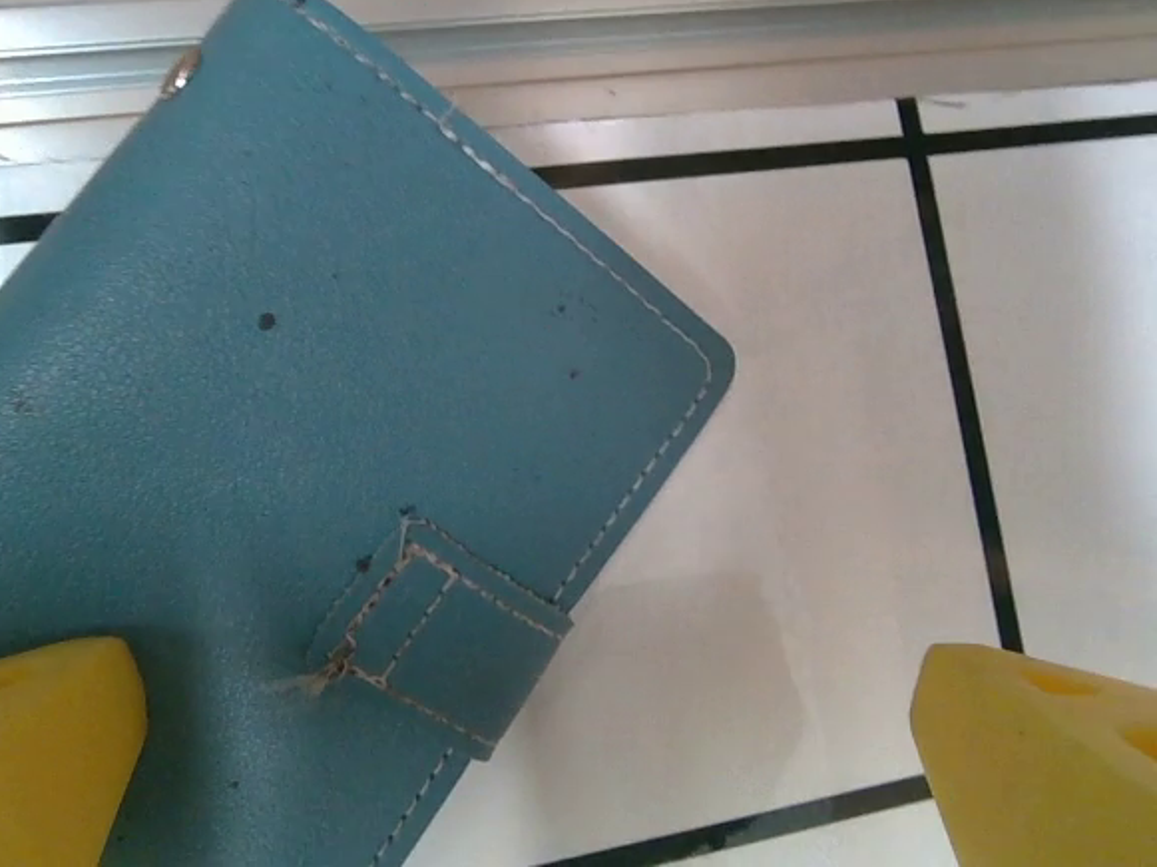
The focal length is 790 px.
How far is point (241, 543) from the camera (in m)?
0.093
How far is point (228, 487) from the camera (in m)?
0.092
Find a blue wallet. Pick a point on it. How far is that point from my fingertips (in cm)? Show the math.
Where the fingertips would meet: pixel (527, 680), depth ≈ 9.4 cm
Blue wallet: pixel (281, 469), depth ≈ 9.3 cm
Forward = object depth - fingertip depth = 9.3 - 9.4 = -0.1 cm
Right of the fingertips ≈ -2.9 cm
Down from the fingertips ≈ -2.5 cm
Distance = √(forward² + right² + down²) = √((-0.1)² + (-2.9)² + (-2.5)²) = 3.8 cm
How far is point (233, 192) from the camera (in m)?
0.093
